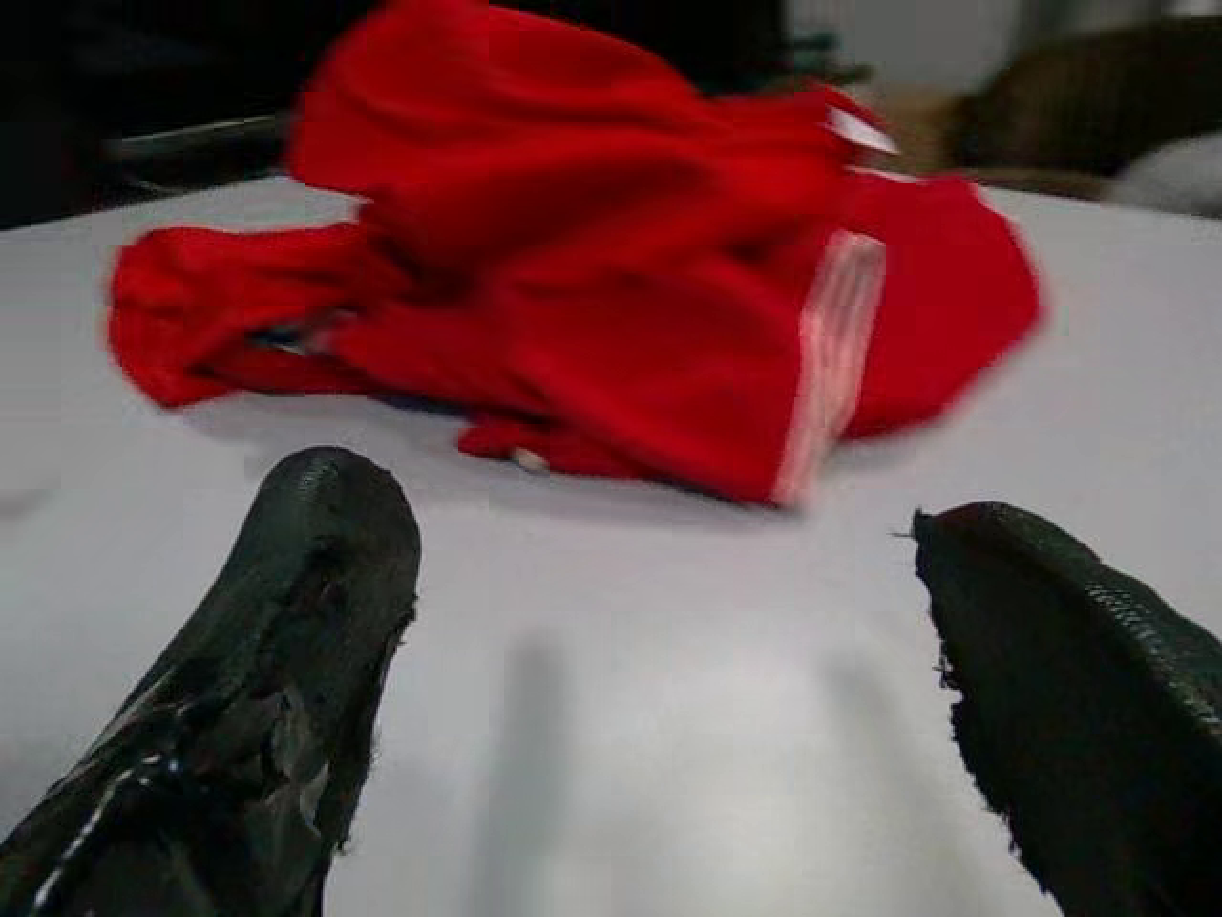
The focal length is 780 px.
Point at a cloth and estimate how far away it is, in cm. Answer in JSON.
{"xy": [655, 281], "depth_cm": 30.4}
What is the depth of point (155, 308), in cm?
44.7
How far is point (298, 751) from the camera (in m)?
0.067
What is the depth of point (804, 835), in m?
0.183
